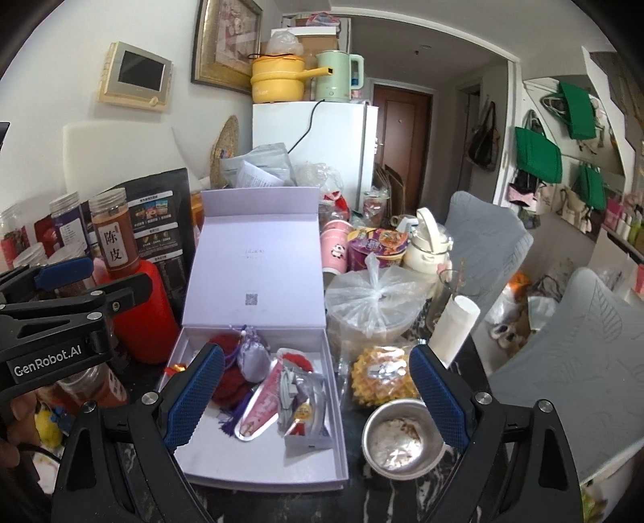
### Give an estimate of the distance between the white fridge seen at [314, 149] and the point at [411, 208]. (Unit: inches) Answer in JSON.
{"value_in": 129.3}

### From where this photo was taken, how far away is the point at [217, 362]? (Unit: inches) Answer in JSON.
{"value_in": 4.1}

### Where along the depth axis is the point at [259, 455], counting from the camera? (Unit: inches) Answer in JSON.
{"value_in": 9.2}

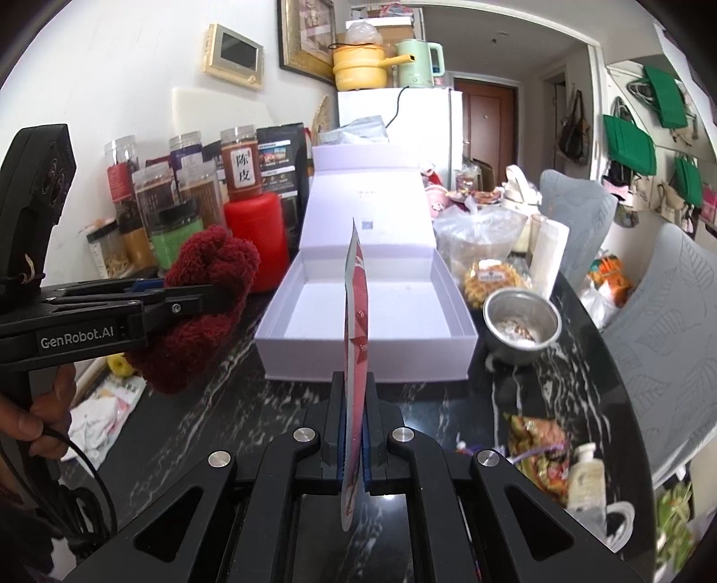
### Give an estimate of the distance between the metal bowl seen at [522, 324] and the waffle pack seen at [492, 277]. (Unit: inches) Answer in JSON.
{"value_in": 3.1}

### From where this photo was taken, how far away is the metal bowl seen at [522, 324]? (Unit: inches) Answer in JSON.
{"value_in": 12.2}

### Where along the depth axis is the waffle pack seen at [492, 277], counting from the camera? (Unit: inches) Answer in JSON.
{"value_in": 13.9}

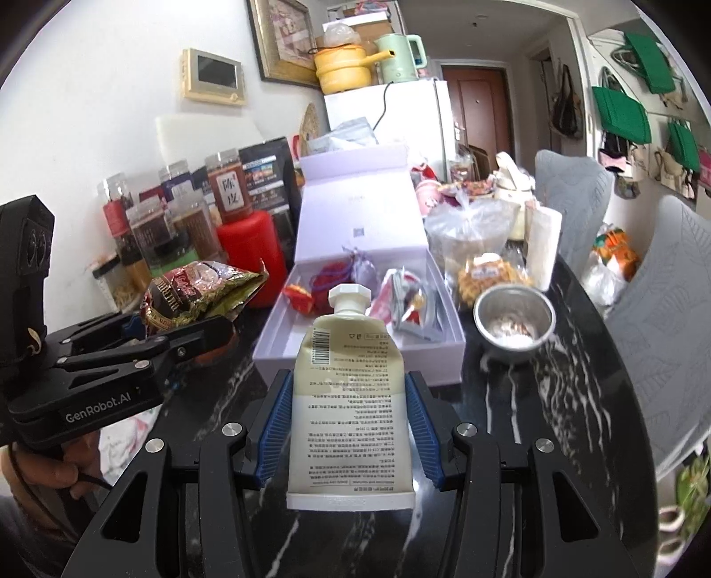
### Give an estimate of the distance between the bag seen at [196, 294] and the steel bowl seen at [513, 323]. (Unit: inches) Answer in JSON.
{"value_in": 13.6}

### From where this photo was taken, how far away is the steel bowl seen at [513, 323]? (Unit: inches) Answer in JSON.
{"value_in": 12.1}

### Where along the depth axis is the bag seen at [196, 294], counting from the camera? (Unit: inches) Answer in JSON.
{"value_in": 5.4}

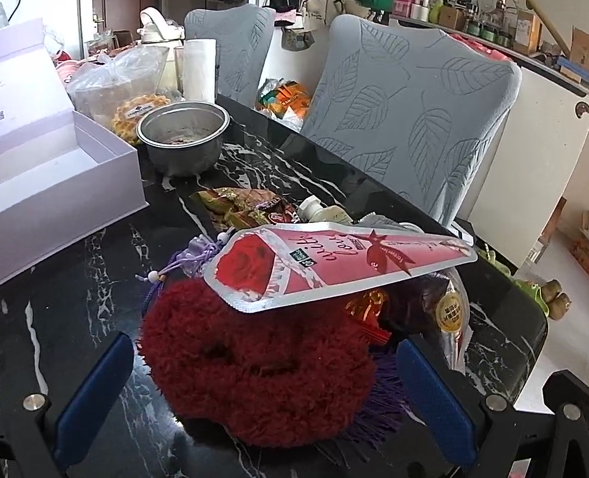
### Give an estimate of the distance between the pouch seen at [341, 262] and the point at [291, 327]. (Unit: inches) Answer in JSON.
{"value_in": 1.4}

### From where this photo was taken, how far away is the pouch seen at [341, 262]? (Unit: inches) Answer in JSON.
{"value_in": 5.6}

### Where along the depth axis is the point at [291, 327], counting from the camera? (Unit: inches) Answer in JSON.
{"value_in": 5.3}

